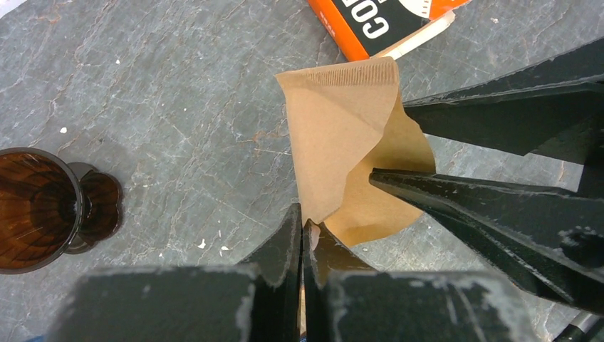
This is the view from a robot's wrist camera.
How far does point [176, 130] lie from the point of view of this shot? I need it in centimeters. A rough figure will do.
Answer: 35
Would you say point [145, 167] or point [176, 318] is farther from the camera?
Answer: point [145, 167]
Nearer to camera: point [235, 107], or point [527, 97]?
Answer: point [527, 97]
Tell me the distance between the camera and point [51, 73]. I need it in centimeters. A rough figure will do.
Answer: 35
Distance from point [176, 130] to point [51, 73]? I need it in centimeters. A rough figure will do.
Answer: 16
Find the distance between point [562, 88] and the camera. I need it in centimeters. A rough figure will do.
Answer: 9
I'm wondering how far point [562, 88] is from point [235, 107]. I need it in centimeters. A rough figure will do.
Answer: 32
